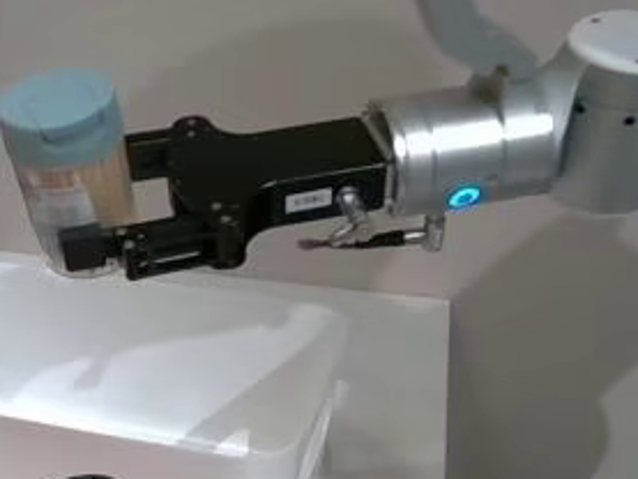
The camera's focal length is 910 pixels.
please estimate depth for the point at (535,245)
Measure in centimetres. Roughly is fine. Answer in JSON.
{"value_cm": 93}

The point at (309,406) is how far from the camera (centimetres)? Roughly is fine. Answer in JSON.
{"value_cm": 64}

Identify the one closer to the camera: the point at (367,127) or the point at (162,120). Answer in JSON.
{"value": "point at (367,127)"}

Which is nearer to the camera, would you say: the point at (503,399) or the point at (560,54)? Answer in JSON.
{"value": "point at (560,54)"}

